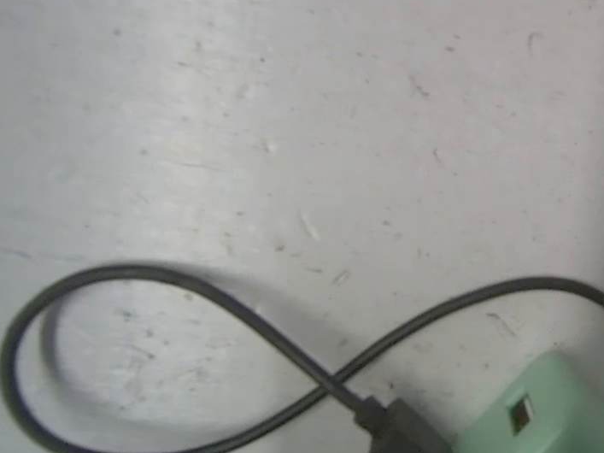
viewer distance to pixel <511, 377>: 11.0 centimetres
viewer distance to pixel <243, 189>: 11.0 centimetres
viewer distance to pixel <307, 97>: 10.6 centimetres
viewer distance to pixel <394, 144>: 10.5 centimetres
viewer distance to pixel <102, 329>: 11.8 centimetres
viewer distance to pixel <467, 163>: 10.3 centimetres
